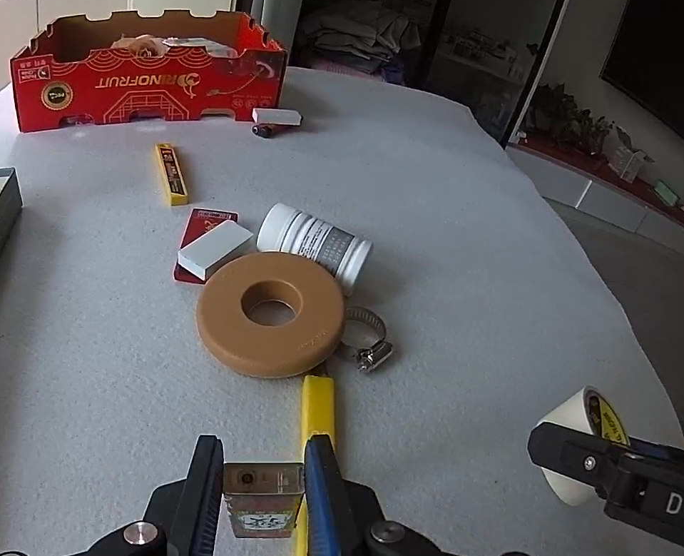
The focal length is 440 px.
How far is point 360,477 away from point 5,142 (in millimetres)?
452

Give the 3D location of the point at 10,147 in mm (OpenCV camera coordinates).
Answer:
(-323, -148, 337)

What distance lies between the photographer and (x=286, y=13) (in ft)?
2.905

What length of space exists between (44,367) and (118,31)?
55.1cm

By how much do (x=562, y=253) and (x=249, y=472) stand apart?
17.63 inches

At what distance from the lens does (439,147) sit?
55.2 cm

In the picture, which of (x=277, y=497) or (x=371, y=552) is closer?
(x=371, y=552)

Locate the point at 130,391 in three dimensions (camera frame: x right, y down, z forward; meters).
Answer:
(-0.106, 0.056, 0.198)

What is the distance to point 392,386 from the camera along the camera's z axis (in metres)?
0.250

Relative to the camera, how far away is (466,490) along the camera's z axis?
0.694 ft

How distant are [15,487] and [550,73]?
83.99 inches

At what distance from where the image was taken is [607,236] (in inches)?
80.84

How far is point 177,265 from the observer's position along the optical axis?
0.260 metres

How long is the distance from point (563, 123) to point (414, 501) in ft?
6.725

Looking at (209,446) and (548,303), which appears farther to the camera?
(548,303)

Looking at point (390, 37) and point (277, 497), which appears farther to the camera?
point (390, 37)

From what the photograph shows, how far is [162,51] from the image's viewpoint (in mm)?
479

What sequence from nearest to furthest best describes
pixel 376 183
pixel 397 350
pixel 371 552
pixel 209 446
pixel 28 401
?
pixel 371 552 → pixel 209 446 → pixel 28 401 → pixel 397 350 → pixel 376 183

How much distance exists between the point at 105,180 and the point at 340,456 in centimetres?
28.7

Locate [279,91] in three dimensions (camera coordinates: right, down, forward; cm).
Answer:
(-6.1, -20.9, 45.4)

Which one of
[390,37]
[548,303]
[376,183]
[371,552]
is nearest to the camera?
[371,552]

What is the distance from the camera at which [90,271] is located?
247mm

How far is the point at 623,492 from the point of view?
104 mm
